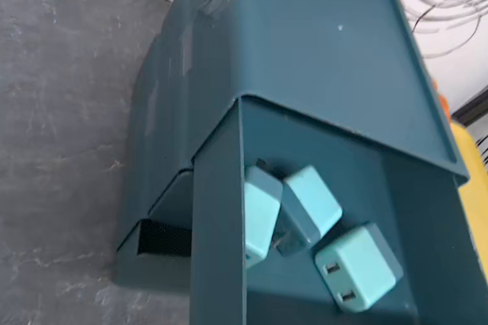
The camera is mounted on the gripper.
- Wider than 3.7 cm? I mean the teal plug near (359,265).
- Yes.
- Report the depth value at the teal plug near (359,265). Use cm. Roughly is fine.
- 27 cm.
